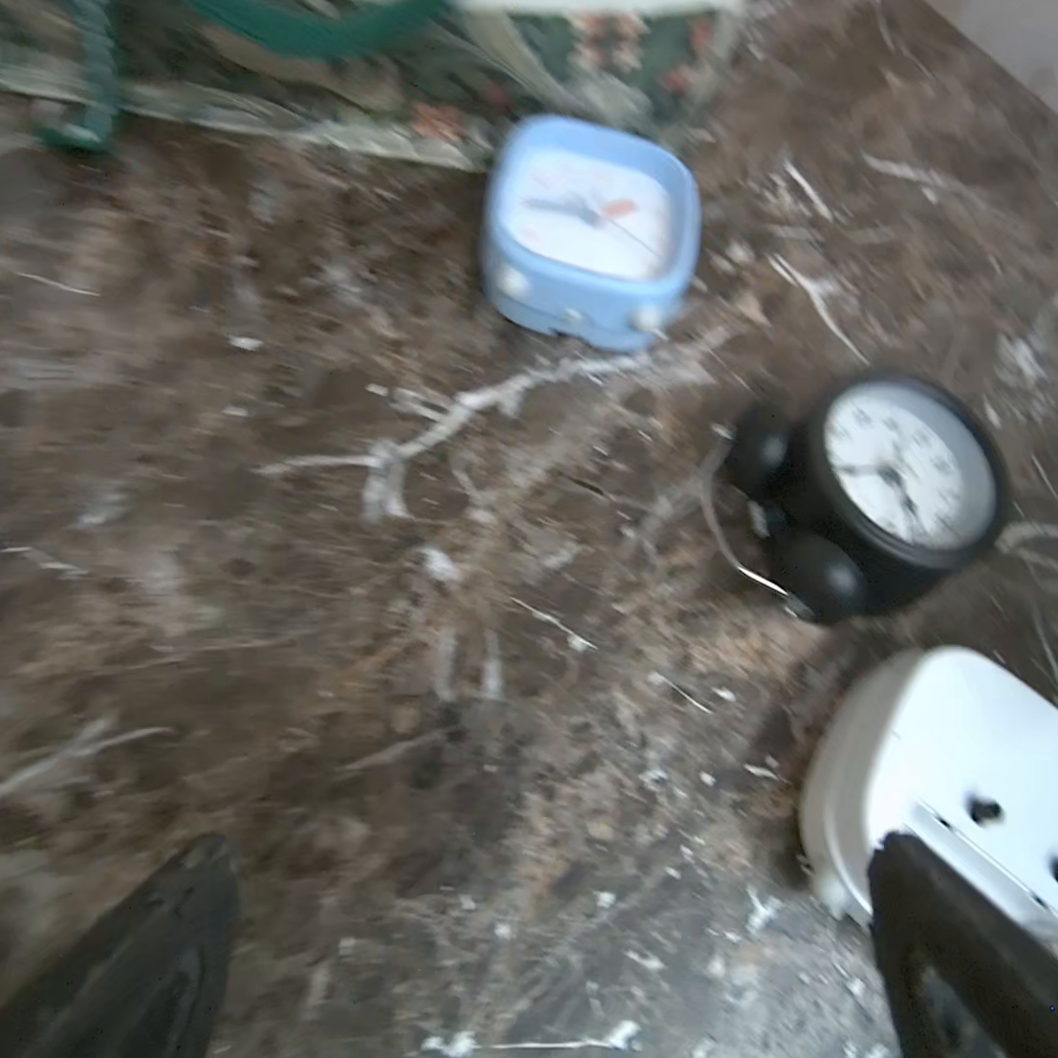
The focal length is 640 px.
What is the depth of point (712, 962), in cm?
20.5
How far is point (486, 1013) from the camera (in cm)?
19.0
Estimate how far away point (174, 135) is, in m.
0.30
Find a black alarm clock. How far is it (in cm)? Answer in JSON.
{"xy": [878, 485], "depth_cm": 24.3}
